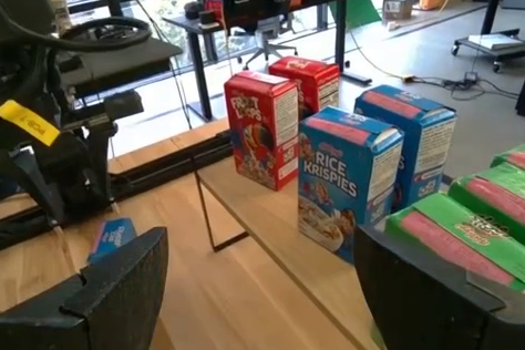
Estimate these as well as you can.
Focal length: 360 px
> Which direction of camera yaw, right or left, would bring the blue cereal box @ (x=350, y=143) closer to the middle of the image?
right
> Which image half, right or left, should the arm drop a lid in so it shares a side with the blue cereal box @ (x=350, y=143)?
right
